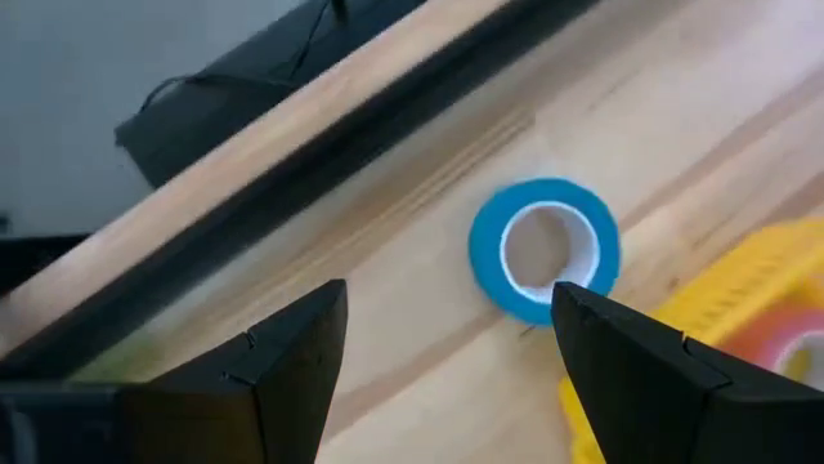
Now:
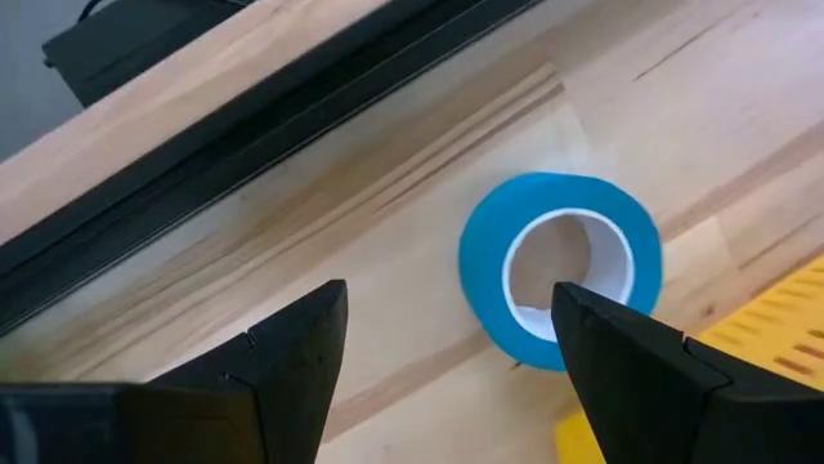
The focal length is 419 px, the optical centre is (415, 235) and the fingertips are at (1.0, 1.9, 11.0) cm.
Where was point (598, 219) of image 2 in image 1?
[567, 210]
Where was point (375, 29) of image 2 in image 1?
[391, 96]
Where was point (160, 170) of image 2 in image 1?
[239, 206]
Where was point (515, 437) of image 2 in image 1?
[526, 399]
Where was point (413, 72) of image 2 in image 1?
[419, 123]
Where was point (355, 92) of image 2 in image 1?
[378, 140]
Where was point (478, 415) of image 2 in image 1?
[495, 381]
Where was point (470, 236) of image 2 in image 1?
[476, 233]
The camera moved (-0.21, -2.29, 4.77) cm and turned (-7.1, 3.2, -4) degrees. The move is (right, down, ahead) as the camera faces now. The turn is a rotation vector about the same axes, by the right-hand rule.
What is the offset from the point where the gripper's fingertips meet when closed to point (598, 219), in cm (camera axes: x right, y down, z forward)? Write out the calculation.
Match in image 1: (567, 210)
Lens distortion: small
Without the rotation = (567, 210) rotated by (7.1, -3.2, 4) degrees = (546, 168)
Disparity in x = 546 - 598 = -52 px
Pixels from centre = 546 - 415 = 131 px
Depth = (focal length * move right - pixels from centre * move ahead) / disparity = (419 * (-0.21) - 131 * 4.77) / (-52) = (-87.99 - 624.87) / (-52) = -712.86 / (-52) = 13.7 cm
Right of the camera = (x - centre x) * depth / focal length = (598 - 415) * 13.7 / 419 = 6.0 cm
Down from the camera = (y - centre y) * depth / focal length = (219 - 235) * 13.7 / 419 = -0.5 cm
Offset = (right, down, depth) - fingertips = (6.0, -0.5, 13.7) - (1.0, 1.9, 11.0) = (5.0, -2.4, 2.7) cm
Between the fingers? no
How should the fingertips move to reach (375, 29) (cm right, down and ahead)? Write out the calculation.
Match in image 1: (391, 96)
Lens distortion: small
Without the rotation = (391, 96) rotated by (7.1, -3.2, 4) degrees = (378, 33)
Disparity in y = 33 - 29 = 4 px, too small to triangulate
Estimated depth ≈ 11.6 cm
Right of the camera = (x - centre x) * depth / focal length = (375 - 415) * 11.6 / 419 = -1.1 cm
Down from the camera = (y - centre y) * depth / focal length = (29 - 235) * 11.6 / 419 = -5.7 cm
Offset = (right, down, depth) - fingertips = (-1.1, -5.7, 11.6) - (1.0, 1.9, 11.0) = (-2.1, -7.6, 0.6) cm
Between the fingers? no
